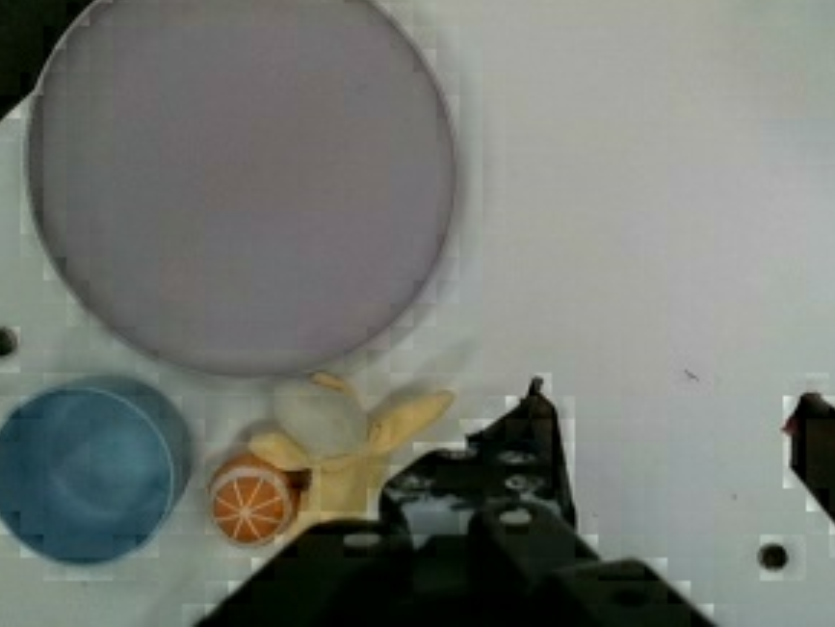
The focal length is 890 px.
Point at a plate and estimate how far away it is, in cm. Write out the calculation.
Position in the image: (241, 157)
Endpoints: (27, 163), (455, 163)
Apparent size = 455 - 27 = 428 px
Actual size ≈ 24.3 cm
Distance = focal length * actual size / apparent size = 890 * 24.3 / 428 = 50.5 cm
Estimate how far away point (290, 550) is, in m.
0.103
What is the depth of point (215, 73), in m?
0.514
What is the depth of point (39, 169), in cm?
50.8
